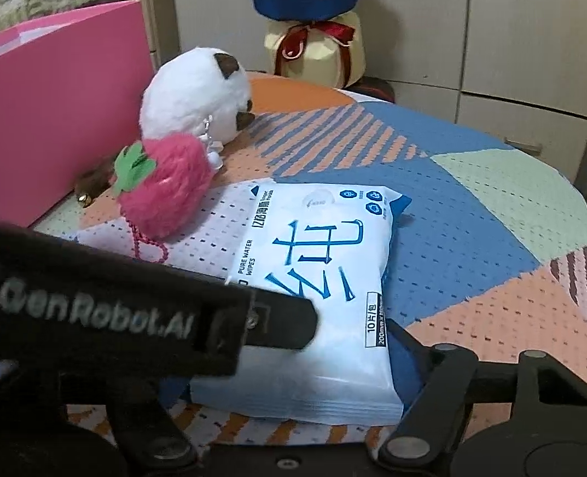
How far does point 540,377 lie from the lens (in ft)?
0.25

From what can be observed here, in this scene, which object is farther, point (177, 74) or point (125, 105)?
point (125, 105)

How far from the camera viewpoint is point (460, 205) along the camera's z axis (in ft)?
0.78

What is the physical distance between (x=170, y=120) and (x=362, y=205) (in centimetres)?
13.6

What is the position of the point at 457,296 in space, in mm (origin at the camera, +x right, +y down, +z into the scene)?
(77, 27, 181)

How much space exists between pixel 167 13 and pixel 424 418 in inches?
50.60

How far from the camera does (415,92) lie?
2.829 feet

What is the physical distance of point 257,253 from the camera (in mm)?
174

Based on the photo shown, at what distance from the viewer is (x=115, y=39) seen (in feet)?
0.80

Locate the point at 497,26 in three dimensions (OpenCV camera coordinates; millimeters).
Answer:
(434, -447, 701)

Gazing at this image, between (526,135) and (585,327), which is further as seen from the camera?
(526,135)

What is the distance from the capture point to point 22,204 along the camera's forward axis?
0.21m

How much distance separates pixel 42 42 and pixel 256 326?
0.713 ft

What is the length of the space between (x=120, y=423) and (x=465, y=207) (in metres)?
0.23

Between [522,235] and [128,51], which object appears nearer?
[522,235]

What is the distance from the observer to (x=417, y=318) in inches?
6.76

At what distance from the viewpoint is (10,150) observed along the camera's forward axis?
19.5cm

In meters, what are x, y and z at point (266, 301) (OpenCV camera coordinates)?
(-0.007, 0.017, 0.107)

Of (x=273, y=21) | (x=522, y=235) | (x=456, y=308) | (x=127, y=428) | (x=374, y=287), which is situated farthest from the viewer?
(x=273, y=21)

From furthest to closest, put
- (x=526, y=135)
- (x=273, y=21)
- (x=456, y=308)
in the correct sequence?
(x=526, y=135) → (x=273, y=21) → (x=456, y=308)

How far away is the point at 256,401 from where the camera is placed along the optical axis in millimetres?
132

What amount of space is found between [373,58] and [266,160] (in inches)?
27.52

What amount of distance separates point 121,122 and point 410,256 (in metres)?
0.22
